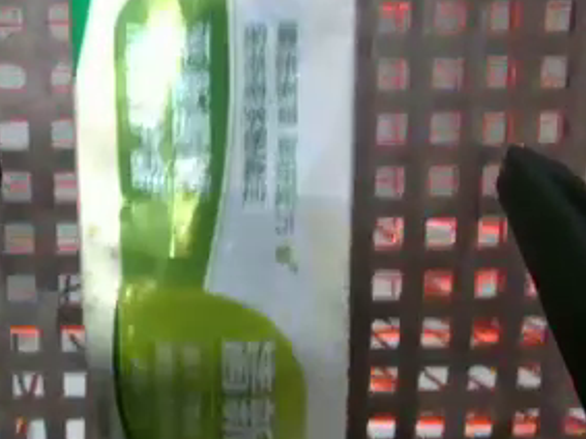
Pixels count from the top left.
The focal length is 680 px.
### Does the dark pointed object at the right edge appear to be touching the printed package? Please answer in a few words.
No, there is a visible gap

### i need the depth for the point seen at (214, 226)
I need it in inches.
Estimated at 3.5in.

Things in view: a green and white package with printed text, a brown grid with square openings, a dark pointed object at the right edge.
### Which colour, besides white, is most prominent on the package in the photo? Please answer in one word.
Green

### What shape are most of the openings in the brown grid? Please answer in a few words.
Roughly square

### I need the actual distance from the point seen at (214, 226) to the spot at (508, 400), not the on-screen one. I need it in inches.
I get 4.0in.

